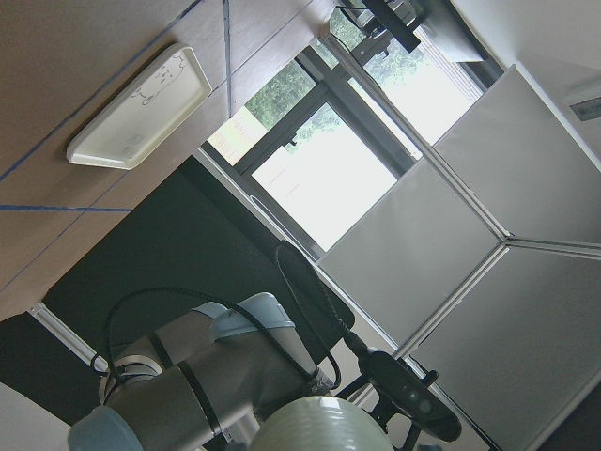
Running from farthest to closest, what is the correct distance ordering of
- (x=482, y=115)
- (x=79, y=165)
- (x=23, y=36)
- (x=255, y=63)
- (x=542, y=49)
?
(x=482, y=115)
(x=542, y=49)
(x=255, y=63)
(x=79, y=165)
(x=23, y=36)

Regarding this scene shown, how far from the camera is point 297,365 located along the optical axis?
17.87 inches

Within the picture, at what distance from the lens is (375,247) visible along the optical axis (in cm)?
258.8

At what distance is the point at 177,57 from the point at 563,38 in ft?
7.786

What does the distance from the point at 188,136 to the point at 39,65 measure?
707 millimetres

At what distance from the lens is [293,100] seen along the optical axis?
110.64 inches

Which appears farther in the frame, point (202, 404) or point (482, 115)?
point (482, 115)

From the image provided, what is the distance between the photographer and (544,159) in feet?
9.088

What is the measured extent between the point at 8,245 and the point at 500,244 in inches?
52.35

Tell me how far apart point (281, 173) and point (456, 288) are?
65.12 inches

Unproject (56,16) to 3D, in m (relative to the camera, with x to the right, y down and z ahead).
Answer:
(-0.196, -0.170, 0.348)

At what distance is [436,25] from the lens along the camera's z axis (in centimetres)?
104.5

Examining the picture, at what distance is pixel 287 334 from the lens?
47.5 cm

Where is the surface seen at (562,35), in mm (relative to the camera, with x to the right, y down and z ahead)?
(1351, -998, 2247)

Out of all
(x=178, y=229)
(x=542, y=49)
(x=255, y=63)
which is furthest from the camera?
(x=542, y=49)

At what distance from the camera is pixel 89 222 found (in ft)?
3.273

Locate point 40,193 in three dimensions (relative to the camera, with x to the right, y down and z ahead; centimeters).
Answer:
(-37.2, -5.0, 62.4)

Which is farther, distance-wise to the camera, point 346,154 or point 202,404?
point 346,154

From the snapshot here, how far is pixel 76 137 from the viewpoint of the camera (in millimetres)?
558

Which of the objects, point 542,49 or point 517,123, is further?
point 517,123

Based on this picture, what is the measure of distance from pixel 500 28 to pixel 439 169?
1.711m

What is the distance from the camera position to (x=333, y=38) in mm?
1332

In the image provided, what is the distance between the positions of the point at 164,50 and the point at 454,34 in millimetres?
678
